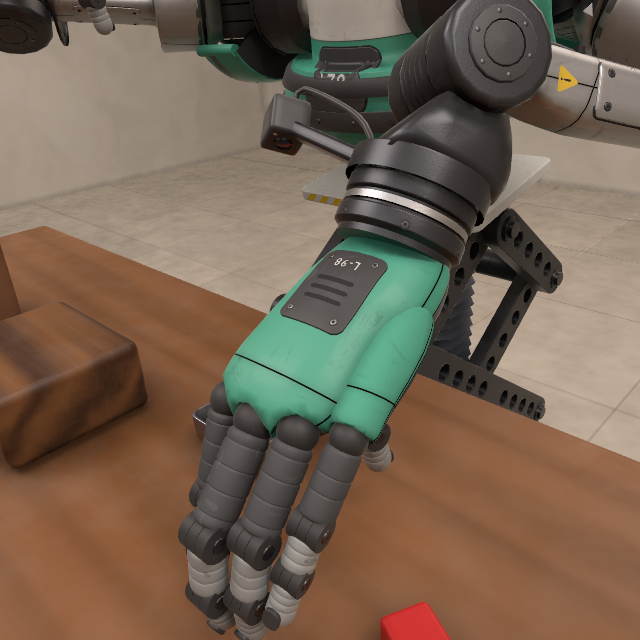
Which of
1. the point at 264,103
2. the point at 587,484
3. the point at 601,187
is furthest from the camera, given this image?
the point at 264,103

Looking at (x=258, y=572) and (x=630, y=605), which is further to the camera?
(x=630, y=605)

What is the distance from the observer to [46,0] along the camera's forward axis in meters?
0.728

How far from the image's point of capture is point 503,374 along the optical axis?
1.963 m

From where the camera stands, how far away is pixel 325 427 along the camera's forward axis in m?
0.227

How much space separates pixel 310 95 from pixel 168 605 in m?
0.548

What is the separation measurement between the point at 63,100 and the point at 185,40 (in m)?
4.119

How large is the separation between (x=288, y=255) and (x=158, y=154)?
97.65 inches

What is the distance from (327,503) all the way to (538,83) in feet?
0.613

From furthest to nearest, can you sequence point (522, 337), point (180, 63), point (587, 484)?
point (180, 63)
point (522, 337)
point (587, 484)

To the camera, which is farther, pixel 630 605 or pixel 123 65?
pixel 123 65

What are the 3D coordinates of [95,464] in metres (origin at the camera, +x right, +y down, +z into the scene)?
(-0.156, 0.100, 0.417)

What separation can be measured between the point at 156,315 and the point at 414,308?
0.442 metres

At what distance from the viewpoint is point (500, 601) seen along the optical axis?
0.993ft

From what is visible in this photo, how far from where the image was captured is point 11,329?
48.1 centimetres

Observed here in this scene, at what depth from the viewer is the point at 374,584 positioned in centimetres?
31.6

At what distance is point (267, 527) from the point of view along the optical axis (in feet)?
0.734

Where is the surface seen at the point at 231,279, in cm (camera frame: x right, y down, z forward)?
(-41.7, -19.1, 283.5)

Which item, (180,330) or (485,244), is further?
(485,244)

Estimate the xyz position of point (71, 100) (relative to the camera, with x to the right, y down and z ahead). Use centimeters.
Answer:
(-180.8, -159.7, 437.7)

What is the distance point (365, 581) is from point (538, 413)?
0.793 meters

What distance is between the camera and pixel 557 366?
1988 millimetres

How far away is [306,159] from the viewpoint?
520.1 cm
